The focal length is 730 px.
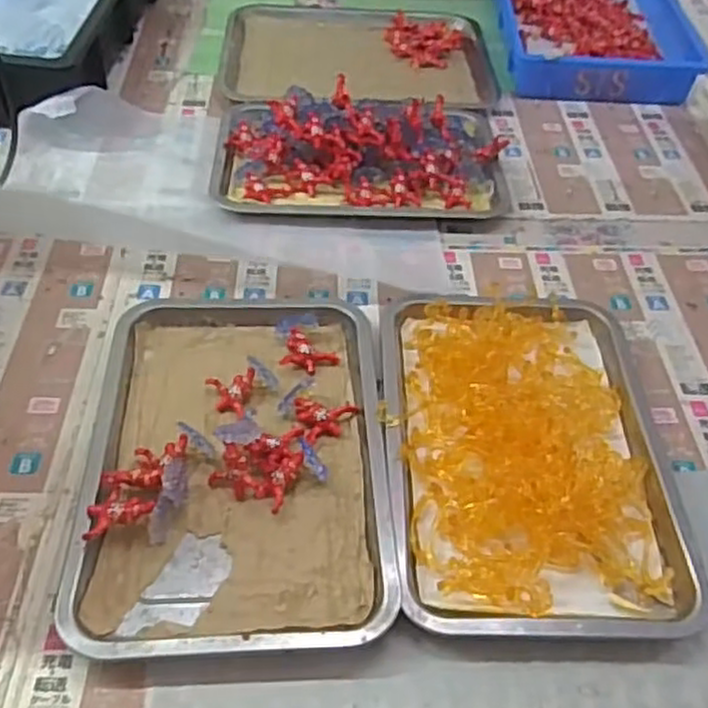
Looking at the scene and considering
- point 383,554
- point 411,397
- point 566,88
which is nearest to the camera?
point 383,554

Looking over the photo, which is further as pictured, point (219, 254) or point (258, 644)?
point (219, 254)

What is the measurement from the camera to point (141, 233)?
0.725 m

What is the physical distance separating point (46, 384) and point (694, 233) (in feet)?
2.174

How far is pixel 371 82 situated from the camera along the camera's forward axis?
0.989 meters

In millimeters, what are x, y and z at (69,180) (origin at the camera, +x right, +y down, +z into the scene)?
(-301, -184, 780)

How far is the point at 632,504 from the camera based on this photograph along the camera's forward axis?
0.528 m

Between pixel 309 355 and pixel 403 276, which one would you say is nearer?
pixel 309 355

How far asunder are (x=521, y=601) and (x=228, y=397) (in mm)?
267

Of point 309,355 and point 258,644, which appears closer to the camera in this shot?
point 258,644

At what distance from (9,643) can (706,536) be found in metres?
0.473

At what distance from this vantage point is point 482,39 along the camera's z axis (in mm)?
1055

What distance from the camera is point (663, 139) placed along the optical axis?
3.023ft

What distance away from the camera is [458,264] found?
729 mm

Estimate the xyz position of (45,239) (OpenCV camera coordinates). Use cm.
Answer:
(-30.2, -11.2, 72.0)

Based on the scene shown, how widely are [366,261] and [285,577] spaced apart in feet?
1.110

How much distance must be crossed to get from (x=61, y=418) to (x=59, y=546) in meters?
0.114

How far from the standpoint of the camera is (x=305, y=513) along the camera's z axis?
0.522 metres

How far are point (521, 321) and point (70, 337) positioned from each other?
0.396 m

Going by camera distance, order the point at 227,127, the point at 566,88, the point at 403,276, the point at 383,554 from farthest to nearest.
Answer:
the point at 566,88 > the point at 227,127 > the point at 403,276 > the point at 383,554

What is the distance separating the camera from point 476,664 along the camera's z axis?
45.3 centimetres

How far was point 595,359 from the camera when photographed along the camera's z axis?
2.108 feet

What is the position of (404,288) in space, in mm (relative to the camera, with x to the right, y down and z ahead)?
(49, -62, 698)
